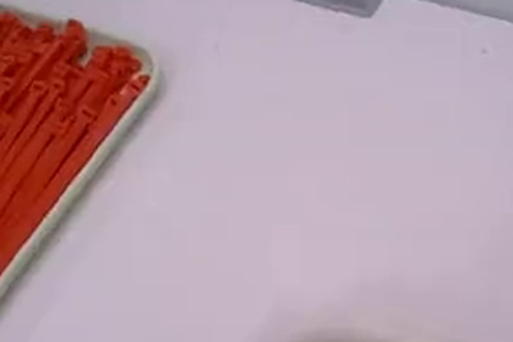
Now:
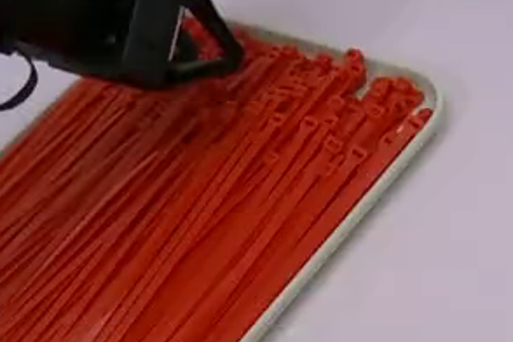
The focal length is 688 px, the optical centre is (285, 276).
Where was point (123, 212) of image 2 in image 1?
out of view
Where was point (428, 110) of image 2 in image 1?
[146, 76]
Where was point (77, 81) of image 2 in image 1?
out of view
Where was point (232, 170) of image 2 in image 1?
out of view
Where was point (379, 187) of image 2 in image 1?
[110, 141]
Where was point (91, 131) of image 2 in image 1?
out of view
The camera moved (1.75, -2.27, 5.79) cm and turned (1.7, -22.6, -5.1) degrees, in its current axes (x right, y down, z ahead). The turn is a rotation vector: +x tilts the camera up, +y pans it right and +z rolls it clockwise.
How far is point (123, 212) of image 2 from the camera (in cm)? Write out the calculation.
Same point in image 1: out of view, so can't triangulate
Depth ≈ 39.3 cm
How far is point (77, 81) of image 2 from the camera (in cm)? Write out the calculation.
Same point in image 1: out of view, so can't triangulate
Depth ≈ 48.6 cm
